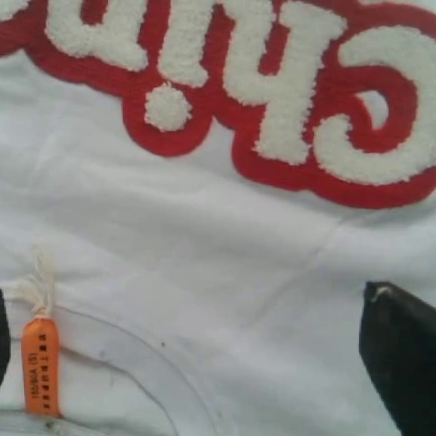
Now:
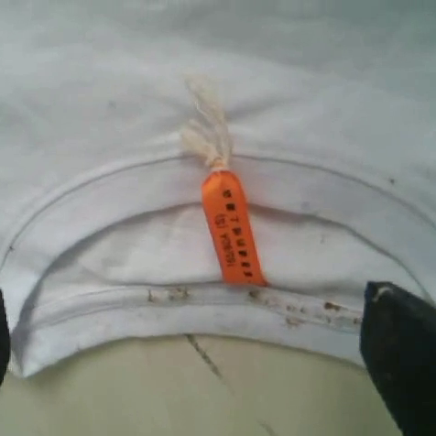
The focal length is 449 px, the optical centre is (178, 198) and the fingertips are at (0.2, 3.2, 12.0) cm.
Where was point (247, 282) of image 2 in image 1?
[45, 413]
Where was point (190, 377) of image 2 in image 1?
out of view
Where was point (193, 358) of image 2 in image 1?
out of view
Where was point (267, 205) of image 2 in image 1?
[74, 349]
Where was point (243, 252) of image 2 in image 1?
[46, 386]
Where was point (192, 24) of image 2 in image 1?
[45, 207]
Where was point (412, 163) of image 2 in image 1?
[177, 335]
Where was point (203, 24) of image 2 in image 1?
[53, 209]
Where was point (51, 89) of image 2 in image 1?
out of view
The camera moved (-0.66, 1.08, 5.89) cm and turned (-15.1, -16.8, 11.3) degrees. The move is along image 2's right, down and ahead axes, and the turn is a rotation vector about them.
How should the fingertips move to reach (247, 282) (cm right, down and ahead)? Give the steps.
In image 1: (45, 413)
Lens distortion: small
With the camera's turn undone = (45, 413) rotated by (15.1, 16.8, -11.3) degrees = (214, 284)
Shift in x = 214 - 247 = -33 px
Pixels from centre = 214 - 178 = 36 px
Depth = (focal length · move right - pixels from centre · move ahead) / shift = (449 · (-0.66) - 36 · 5.89) / (-33) = (-296.34 - 212.04) / (-33) = -508.38 / (-33) = 15.4 cm
Right of the camera = (x - centre x) · depth / focal length = (247 - 178) · 15.4 / 449 = 2.4 cm
Down from the camera = (y - centre y) · depth / focal length = (282 - 198) · 15.4 / 449 = 2.9 cm
From the fingertips = (right, down, depth) - fingertips = (2.4, 2.9, 15.4) - (0.2, 3.2, 12.0) = (2.2, -0.3, 3.4) cm
Would the fingertips close on that exact spot? no
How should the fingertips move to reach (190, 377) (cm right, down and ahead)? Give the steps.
In image 1: out of view, so can't triangulate
Depth by eye ≈ 18.7 cm
Right of the camera = (x - centre x) · depth / focal length = (190 - 178) · 18.7 / 449 = 0.5 cm
Down from the camera = (y - centre y) · depth / focal length = (377 - 198) · 18.7 / 449 = 7.5 cm
From the fingertips = (right, down, depth) - fingertips = (0.5, 7.5, 18.7) - (0.2, 3.2, 12.0) = (0.3, 4.3, 6.7) cm
Would the fingertips close on that exact spot? no
